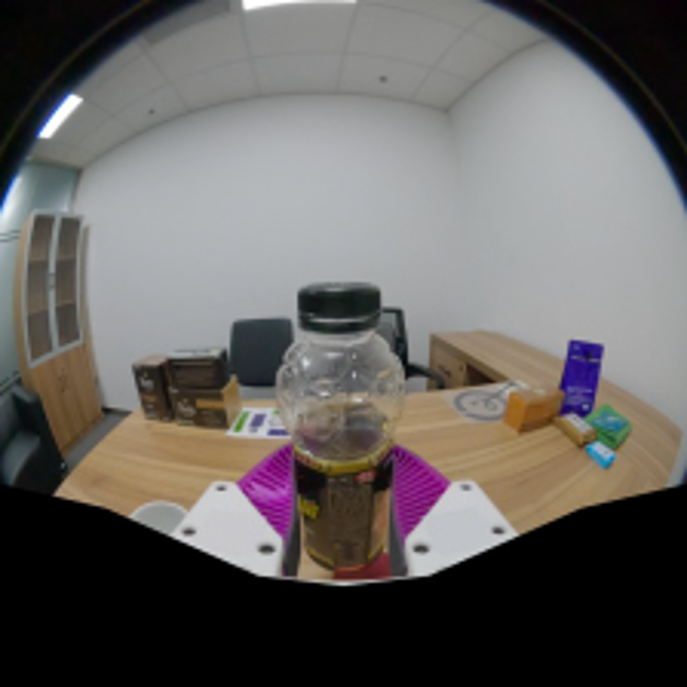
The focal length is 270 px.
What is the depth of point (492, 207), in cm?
132.7
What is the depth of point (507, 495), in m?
0.311
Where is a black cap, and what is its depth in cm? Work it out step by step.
Position in the image: (326, 305)
Edge pixels: (338, 283), (338, 332)
Apparent span = 332 - 283 = 49 px
Physical span ≈ 1.7 cm
Distance from the camera = focal length · physical span / apparent span = 270 · 1.7 / 49 = 9.4 cm
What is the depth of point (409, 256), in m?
1.697
